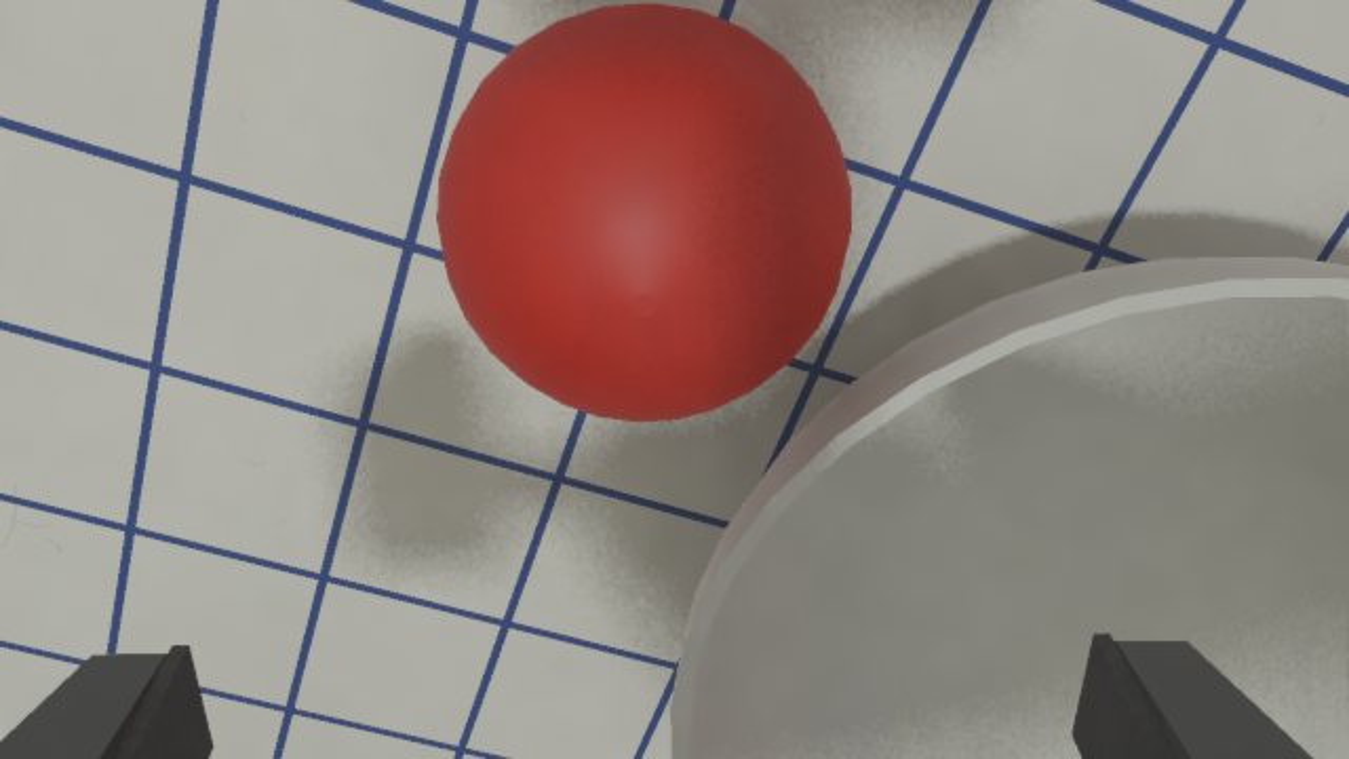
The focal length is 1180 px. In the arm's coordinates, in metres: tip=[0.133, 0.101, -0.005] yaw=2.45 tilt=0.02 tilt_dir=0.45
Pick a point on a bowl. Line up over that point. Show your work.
Bowl: pixel (1044, 523)
Where the gripper would land: (647, 378)
Error right in the image ≈ 0.086 m
Error up in the image ≈ -0.070 m
Image right, in the arm's axes = (cos(yaw), sin(yaw)) = (cos(2.45), sin(2.45)) = (-0.770, 0.638)
Image up, in the arm's axes = (-sin(yaw), cos(yaw)) = (-0.638, -0.770)
Move = error right · image right + error up · image up = 0.086 · (-0.770, 0.638) + (-0.070) · (-0.638, -0.770) = (-0.022, 0.109) m
Target = tip + move = (0.133, 0.101) + (-0.022, 0.109) = (0.111, 0.210) m
Distance to move = √((-0.022)² + 0.109²) = 0.111 m
Lined up to begin with (within 0.02 m)? 0.111 ≥ 0.02, so no
